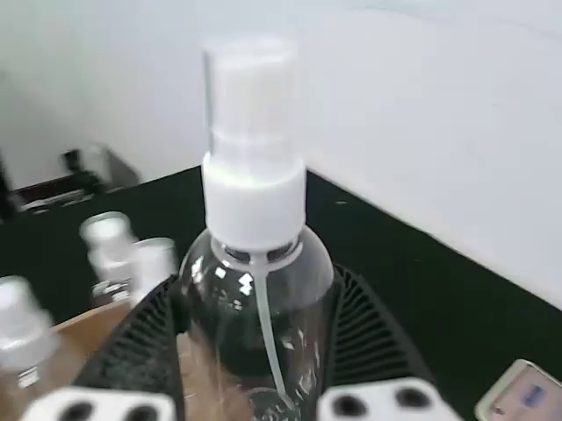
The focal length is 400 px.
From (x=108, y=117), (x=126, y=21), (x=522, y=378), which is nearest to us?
(x=522, y=378)

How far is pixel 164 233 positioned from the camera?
0.41 meters

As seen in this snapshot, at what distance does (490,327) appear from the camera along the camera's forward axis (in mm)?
333

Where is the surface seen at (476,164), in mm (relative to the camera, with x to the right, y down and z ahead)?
(202, -43, 403)

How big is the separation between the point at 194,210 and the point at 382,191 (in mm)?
233

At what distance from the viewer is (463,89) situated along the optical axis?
38.9 cm

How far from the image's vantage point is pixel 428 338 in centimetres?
31.8

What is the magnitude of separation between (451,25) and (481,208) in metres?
0.18

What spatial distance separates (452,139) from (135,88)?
67.5 cm

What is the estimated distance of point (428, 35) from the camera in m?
0.39

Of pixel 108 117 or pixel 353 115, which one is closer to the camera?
pixel 353 115

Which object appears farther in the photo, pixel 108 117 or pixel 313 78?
pixel 108 117

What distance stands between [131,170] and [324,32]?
0.75 metres

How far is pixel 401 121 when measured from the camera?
17.50 inches

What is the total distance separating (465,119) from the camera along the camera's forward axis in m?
0.40

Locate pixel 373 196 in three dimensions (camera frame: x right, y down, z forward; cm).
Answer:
(12.6, -1.4, 51.3)

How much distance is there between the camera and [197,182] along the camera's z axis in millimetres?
478
